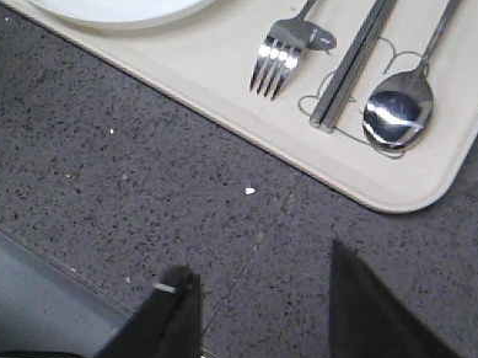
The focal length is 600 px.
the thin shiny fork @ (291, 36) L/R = right
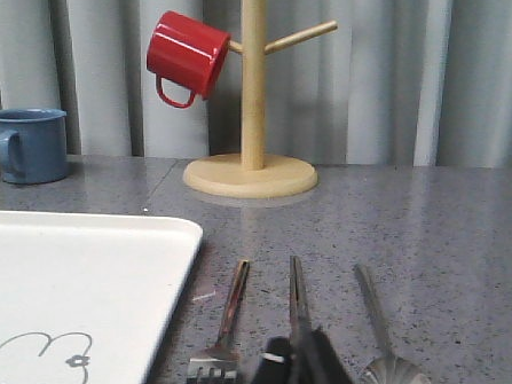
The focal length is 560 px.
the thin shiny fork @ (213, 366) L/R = left
